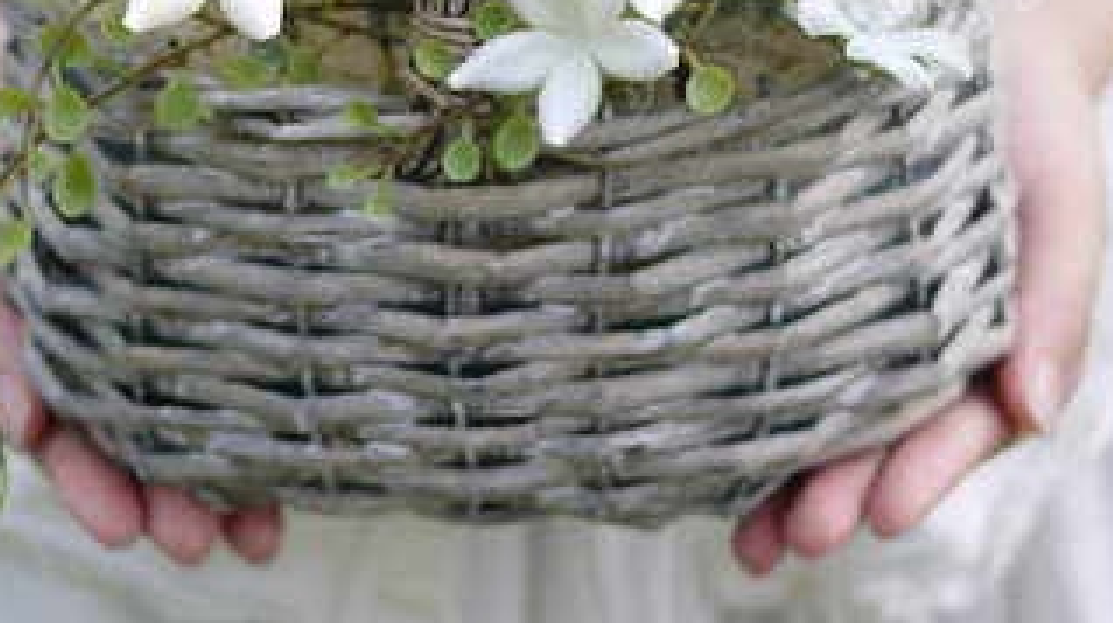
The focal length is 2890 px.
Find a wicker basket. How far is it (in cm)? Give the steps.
Location: (533, 274)
Edge pixels: (19, 295), (1006, 180)
Span in pixels = sqrt((1006 - 19)^2 + (295 - 180)^2) = 994 px
Actual span ≈ 22.1 cm
Depth = focal length * actual span / span in pixels = 2890 * 22.1 / 994 = 64.3 cm
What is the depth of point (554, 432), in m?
0.646
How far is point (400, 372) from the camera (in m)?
0.638
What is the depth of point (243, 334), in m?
0.643
